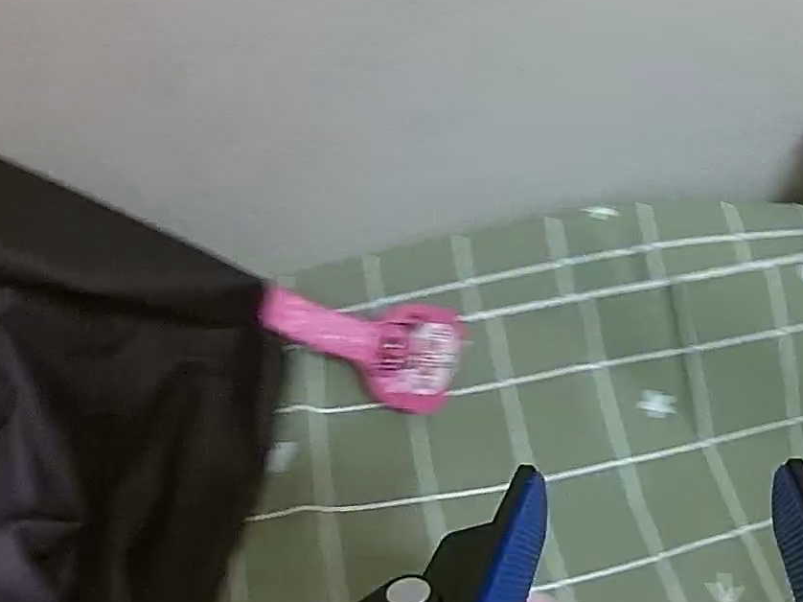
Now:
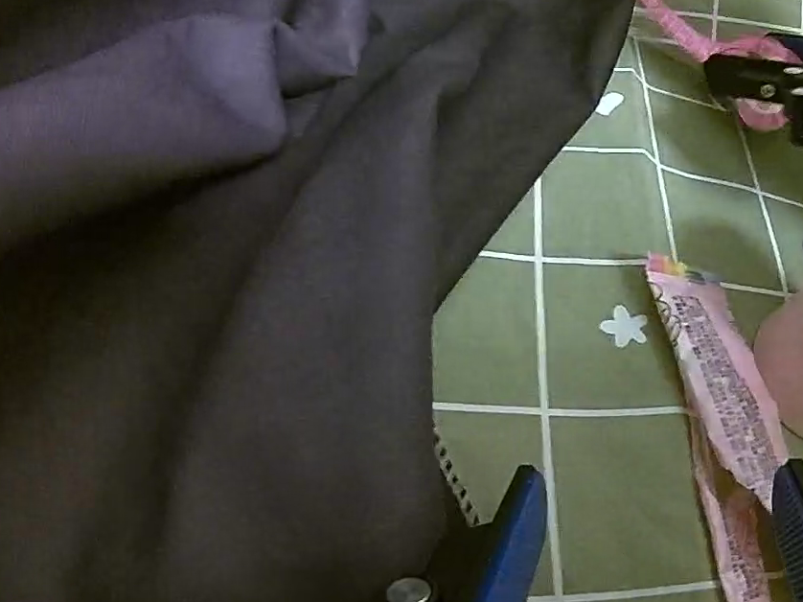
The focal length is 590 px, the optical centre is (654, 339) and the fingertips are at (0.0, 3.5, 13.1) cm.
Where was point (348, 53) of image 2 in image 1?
[76, 512]
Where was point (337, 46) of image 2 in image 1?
[67, 510]
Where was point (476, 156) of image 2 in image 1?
[187, 551]
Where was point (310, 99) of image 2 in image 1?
[63, 551]
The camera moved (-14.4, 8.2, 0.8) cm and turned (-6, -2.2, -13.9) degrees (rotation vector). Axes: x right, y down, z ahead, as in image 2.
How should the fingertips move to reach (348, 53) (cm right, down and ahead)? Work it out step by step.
Same point in image 1: (76, 512)
Lens distortion: too large to triangulate
Estimated depth ≈ 14.5 cm
Right of the camera ≈ -9.2 cm
Down from the camera ≈ -8.6 cm
Offset = (right, down, depth) − fingertips = (-9.2, -8.6, 14.5) − (0.0, 3.5, 13.1) = (-9.2, -12.1, 1.4) cm
Between the fingers? no
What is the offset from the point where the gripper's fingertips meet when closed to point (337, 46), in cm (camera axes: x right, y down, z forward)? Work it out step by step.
Same point in image 1: (67, 510)
Lens distortion: too large to triangulate
Estimated depth ≈ 14.2 cm
Right of the camera ≈ -9.5 cm
Down from the camera ≈ -8.8 cm
Offset = (right, down, depth) − fingertips = (-9.5, -8.8, 14.2) − (0.0, 3.5, 13.1) = (-9.5, -12.3, 1.1) cm
Between the fingers? no
